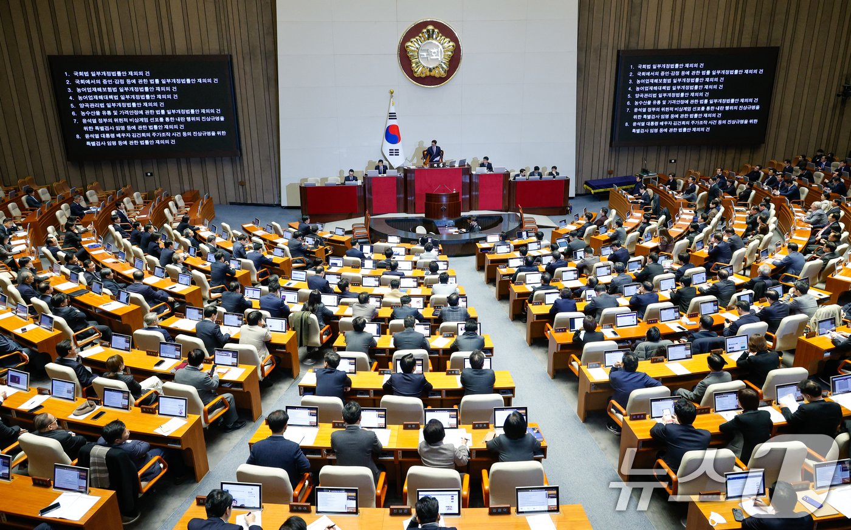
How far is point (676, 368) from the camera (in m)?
6.79
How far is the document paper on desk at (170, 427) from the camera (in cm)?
579.7
